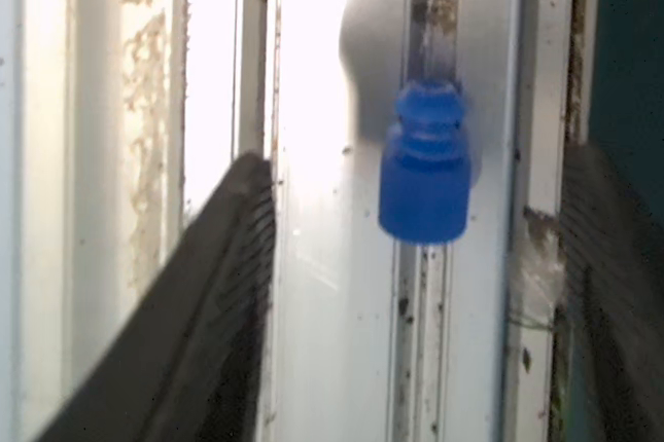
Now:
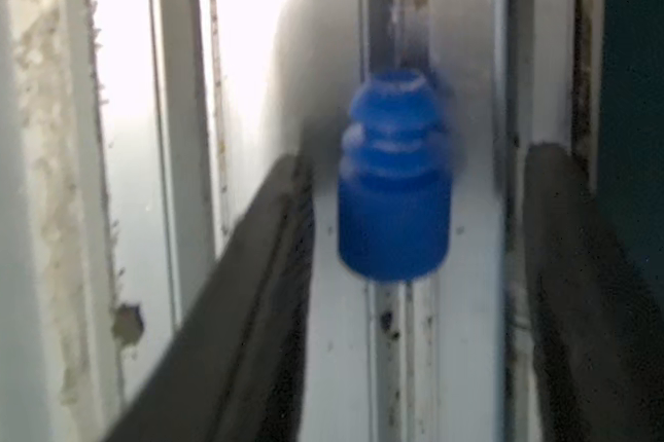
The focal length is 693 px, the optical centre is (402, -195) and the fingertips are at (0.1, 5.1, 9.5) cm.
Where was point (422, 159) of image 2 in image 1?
[451, 148]
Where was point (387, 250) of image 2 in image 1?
[420, 217]
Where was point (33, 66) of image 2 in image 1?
[141, 61]
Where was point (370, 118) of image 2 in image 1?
[410, 113]
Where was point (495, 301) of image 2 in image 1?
[496, 285]
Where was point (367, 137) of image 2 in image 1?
[406, 128]
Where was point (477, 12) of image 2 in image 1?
[495, 36]
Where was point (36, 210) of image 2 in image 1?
[129, 183]
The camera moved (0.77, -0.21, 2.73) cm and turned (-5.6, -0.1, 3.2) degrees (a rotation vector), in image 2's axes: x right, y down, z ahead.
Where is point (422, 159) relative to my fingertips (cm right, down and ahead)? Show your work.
In image 1: (451, 148)
Lens distortion: small
Corrected for the turn = (451, 148) rotated by (5.6, 0.1, -3.2) degrees = (467, 64)
Shift in y = 64 - 159 = -95 px
Pixels from centre = 64 - (-195) = 259 px
Depth = (focal length × move down - pixels from centre × move ahead) / shift = (693 × (-0.21) - 259 × 2.73) / (-95) = (-145.53 - 707.07) / (-95) = -852.6 / (-95) = 9.0 cm
Right of the camera ≈ 0.3 cm
Down from the camera ≈ 4.3 cm
Offset = (right, down, depth) - fingertips = (0.3, 4.3, 9.0) - (0.1, 5.1, 9.5) = (0.2, -0.8, -0.5) cm
Between the fingers? yes
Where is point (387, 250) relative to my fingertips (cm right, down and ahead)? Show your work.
In image 1: (420, 217)
Lens distortion: small
Corrected for the turn = (420, 217) rotated by (5.6, 0.1, -3.2) degrees = (440, 129)
Shift in y = 129 - 250 = -121 px
Pixels from centre = 129 - (-195) = 324 px
Depth = (focal length × move down - pixels from centre × move ahead) / shift = (693 × (-0.21) - 324 × 2.73) / (-121) = (-145.53 - 884.52) / (-121) = -1030.05 / (-121) = 8.5 cm
Right of the camera ≈ -0.2 cm
Down from the camera ≈ 5.1 cm
Offset = (right, down, depth) - fingertips = (-0.2, 5.1, 8.5) - (0.1, 5.1, 9.5) = (-0.3, 0.0, -1.0) cm
Between the fingers? yes
